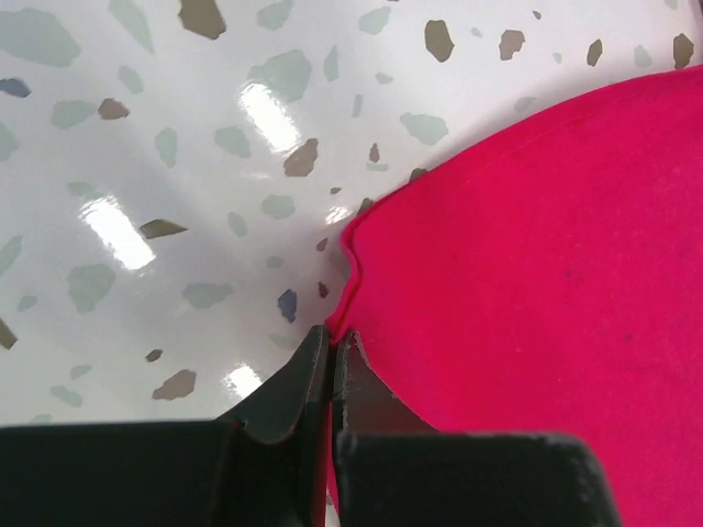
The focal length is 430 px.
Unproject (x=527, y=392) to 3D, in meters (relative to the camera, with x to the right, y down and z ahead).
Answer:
(0.095, 0.071, 0.240)

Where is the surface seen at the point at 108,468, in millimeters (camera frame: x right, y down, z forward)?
(-19, 15, 31)

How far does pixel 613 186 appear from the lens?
0.767 feet

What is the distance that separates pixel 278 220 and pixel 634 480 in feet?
0.89

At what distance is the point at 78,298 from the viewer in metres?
0.18

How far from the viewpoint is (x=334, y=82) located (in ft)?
0.63

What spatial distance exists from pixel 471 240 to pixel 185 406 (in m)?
0.16

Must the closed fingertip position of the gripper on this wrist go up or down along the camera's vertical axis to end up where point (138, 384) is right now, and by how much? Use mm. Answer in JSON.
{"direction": "down", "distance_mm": 29}

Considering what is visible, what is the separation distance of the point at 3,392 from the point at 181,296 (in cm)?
8.2

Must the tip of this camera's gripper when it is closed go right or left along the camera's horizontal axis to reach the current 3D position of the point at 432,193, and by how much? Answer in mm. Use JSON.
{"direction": "right", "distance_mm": 44}

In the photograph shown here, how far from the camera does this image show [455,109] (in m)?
0.21

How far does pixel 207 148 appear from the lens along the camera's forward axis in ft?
0.60

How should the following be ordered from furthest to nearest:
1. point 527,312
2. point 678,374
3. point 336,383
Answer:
point 678,374
point 527,312
point 336,383

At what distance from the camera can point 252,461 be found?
0.04 m

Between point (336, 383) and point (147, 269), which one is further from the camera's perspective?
point (147, 269)

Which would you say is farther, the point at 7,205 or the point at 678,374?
the point at 678,374

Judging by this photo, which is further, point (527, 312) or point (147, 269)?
point (527, 312)

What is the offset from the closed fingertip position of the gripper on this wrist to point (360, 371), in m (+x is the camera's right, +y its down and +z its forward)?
(0.009, 0.001, -0.046)

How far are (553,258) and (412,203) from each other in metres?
0.09

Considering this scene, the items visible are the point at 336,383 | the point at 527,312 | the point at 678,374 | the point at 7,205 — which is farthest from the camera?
the point at 678,374

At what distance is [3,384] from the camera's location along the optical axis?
17.8cm

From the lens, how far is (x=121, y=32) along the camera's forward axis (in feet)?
0.56

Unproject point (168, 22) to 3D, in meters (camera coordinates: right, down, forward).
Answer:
(-0.078, -0.100, 0.173)

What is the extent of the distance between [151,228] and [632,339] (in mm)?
270

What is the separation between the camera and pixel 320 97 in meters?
0.19

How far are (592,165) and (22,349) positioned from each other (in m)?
0.29

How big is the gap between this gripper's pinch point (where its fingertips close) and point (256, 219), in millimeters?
75
